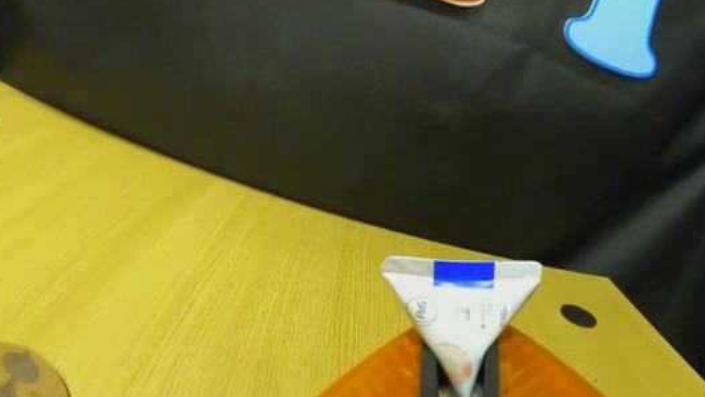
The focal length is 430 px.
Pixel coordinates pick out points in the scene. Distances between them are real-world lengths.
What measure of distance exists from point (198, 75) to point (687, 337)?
968mm

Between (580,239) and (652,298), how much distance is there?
25.4 cm

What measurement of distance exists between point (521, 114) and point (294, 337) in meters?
0.423

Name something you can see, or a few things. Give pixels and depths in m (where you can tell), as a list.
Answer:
- wooden desktop (152, 276): 0.362 m
- white toothpaste tube (462, 306): 0.121 m
- round brown coaster (19, 387)

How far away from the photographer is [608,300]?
0.533 m

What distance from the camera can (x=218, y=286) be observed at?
1.269ft

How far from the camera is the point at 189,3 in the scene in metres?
0.480

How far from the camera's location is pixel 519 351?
0.113 metres

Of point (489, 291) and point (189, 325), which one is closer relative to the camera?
point (489, 291)

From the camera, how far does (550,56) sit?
0.486 m

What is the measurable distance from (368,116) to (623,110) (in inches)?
14.62

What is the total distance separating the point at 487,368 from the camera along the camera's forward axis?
4.12 inches

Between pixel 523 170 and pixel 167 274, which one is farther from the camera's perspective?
pixel 523 170

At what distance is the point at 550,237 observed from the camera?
0.624m

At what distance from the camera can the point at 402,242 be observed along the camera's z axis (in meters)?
0.583

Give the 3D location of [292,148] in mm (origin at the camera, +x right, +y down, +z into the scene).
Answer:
(-82, -74, 567)

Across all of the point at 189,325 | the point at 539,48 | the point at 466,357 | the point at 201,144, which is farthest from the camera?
the point at 201,144

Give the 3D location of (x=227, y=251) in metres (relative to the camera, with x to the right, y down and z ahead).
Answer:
(-0.136, 0.066, 0.443)
